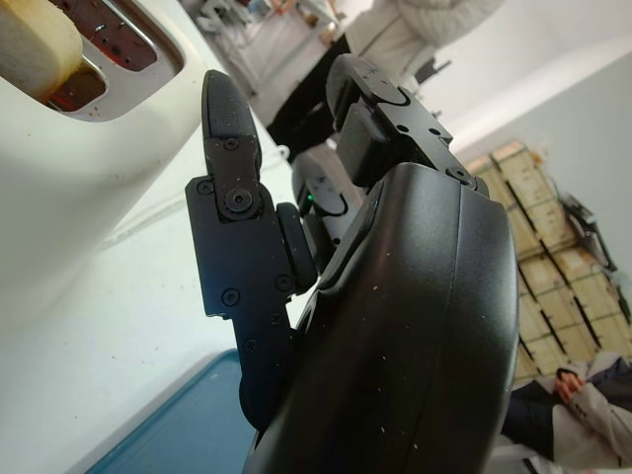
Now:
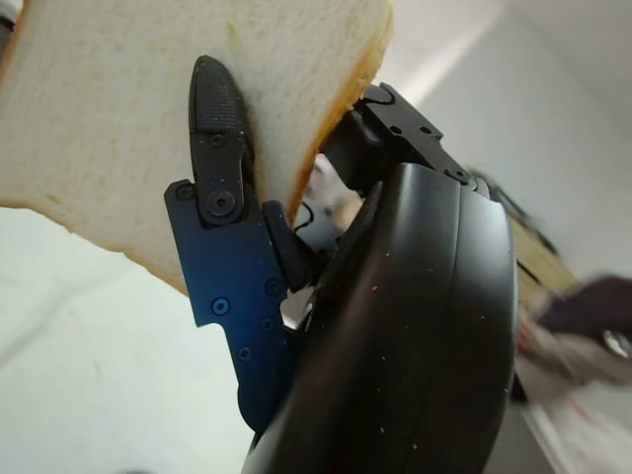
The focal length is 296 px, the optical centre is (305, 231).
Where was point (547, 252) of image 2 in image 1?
[623, 320]
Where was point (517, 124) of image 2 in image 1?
out of view
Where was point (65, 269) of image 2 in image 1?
hidden
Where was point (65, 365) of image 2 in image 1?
hidden
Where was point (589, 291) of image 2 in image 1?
out of view
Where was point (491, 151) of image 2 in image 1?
[604, 191]
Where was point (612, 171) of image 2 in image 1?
out of view
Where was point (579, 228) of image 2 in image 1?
out of view
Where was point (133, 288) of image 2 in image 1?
hidden
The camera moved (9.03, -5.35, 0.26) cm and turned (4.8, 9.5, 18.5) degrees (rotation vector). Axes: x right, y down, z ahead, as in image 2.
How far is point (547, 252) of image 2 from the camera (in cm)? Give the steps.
Match in image 1: (623, 320)
Lens distortion: too large to triangulate
Estimated depth ≈ 255.8 cm
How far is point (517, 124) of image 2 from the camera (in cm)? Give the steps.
Match in image 1: out of view, so can't triangulate
Estimated depth ≈ 265.5 cm
